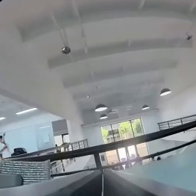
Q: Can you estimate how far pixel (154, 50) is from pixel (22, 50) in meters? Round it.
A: approx. 4.5 m
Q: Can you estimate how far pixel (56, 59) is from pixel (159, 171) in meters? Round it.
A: approx. 4.0 m
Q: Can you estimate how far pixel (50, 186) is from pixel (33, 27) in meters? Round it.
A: approx. 3.4 m
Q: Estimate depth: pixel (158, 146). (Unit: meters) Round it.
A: approx. 5.9 m
